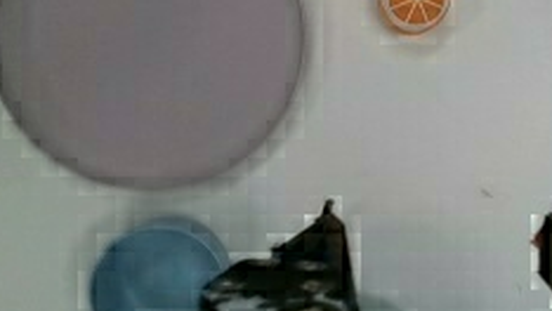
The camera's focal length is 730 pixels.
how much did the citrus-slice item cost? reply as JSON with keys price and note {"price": null, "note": "can't tell the price from the photo"}
Depth to the blue cup at <149, 274>, please. Answer in mm. Answer in JSON. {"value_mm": 553}
What depth would a depth sensor at the camera report for the surface at <102, 128>, in mm? Answer in JSON. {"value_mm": 554}
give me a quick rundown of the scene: A pale surface seen from above, with a large greyish-lilac disc like a plate at the upper left and a round blue cup-like item below it. A small orange citrus-slice shape sits near the top edge. Dark, angular parts, likely the gripper, poke in at the bottom and right edge.
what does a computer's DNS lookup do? It translates a domain name into an IP address.
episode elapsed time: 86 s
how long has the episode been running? The episode has been running for 86 s.
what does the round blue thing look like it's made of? Probably plastic
Say the depth of the surface at <253, 196>. Answer in mm. Answer in JSON. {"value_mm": 567}
